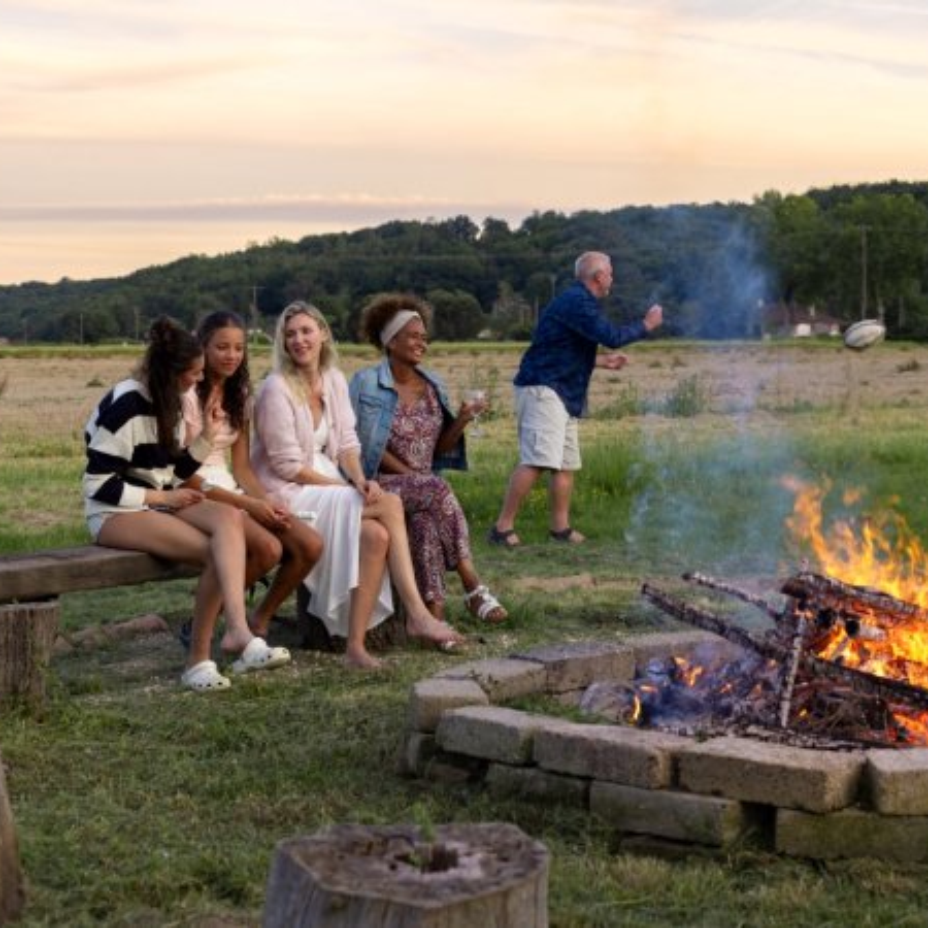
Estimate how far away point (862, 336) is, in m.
8.625
